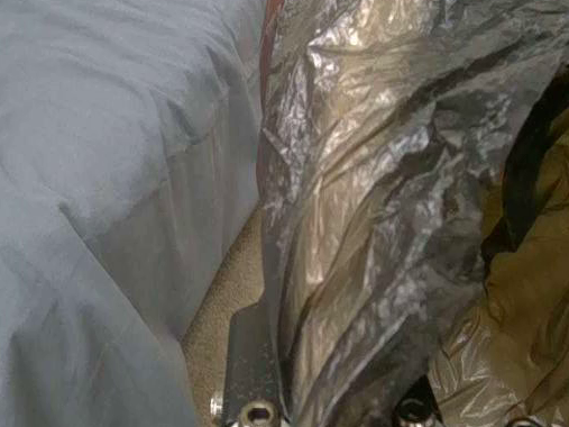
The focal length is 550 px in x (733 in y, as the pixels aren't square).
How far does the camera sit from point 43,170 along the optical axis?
396mm

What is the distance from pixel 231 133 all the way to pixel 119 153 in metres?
0.175

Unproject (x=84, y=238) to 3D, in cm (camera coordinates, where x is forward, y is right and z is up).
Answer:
(37.4, -13.8, -1.3)

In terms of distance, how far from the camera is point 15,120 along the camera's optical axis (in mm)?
442

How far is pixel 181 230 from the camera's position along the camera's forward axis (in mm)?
494

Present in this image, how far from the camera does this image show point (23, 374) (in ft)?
1.101

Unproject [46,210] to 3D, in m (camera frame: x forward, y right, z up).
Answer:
(0.369, -0.163, 0.001)

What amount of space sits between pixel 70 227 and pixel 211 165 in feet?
0.631

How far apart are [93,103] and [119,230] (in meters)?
0.106

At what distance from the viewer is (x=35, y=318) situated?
34.0cm

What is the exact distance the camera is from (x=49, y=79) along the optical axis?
48.6 centimetres

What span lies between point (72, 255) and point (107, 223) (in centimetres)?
3.7

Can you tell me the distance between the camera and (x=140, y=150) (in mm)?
441

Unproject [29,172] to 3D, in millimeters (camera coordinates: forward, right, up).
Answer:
(395, -187, 22)

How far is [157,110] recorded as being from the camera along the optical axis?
0.472 meters

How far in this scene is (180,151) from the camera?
484 mm
